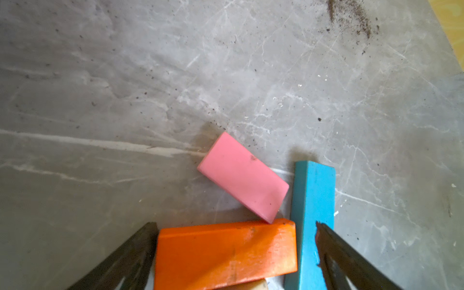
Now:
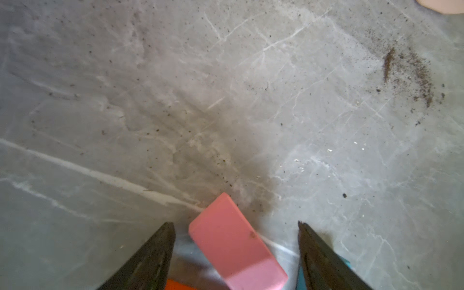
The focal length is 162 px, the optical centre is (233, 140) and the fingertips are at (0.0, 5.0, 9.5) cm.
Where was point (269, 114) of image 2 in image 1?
[243, 63]
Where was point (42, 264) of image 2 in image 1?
[68, 232]
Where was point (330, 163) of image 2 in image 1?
[302, 95]
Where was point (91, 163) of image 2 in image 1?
[89, 133]
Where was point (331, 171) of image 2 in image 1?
[305, 102]
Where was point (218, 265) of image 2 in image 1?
[231, 187]
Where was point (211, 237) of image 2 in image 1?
[220, 165]
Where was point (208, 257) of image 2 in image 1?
[221, 183]
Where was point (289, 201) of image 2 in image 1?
[277, 133]
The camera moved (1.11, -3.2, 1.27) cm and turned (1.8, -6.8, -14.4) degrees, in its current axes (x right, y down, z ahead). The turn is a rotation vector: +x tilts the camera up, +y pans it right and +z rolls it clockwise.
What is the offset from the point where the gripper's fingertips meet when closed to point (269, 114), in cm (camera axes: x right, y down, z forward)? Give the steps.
Same point in image 1: (243, 63)
Lens distortion: small, but non-square pixels can throw off triangulation
Estimated depth ≈ 12.2 cm
Right of the camera ≈ 2.7 cm
Down from the camera ≈ -1.8 cm
Offset = (right, down, depth) − fingertips = (2.7, -1.8, 12.2) − (0.0, 5.0, 9.5) = (2.7, -6.8, 2.7) cm
If I closed now, would that point be between the fingertips? no
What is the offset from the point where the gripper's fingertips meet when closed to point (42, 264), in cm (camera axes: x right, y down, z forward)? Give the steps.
Same point in image 1: (68, 232)
Lens distortion: small
With the camera's turn undone = (68, 232) rotated by (-1.8, 6.8, 14.4) degrees = (85, 190)
Parallax in y = 190 − 264 = -74 px
Pixels from centre = 190 − 140 = 50 px
Depth = (focal length × move down − pixels from centre × move ahead) / parallax = (162 × (-3.2) − 50 × 1.27) / (-74) = (-518.4 − 63.5) / (-74) = -581.9 / (-74) = 7.9 cm
Right of the camera ≈ -9.2 cm
Down from the camera ≈ 5.6 cm
Offset = (right, down, depth) − fingertips = (-9.2, 5.6, 7.9) − (0.0, 5.0, 9.5) = (-9.2, 0.6, -1.6) cm
If I closed now, would that point be between the fingertips? no
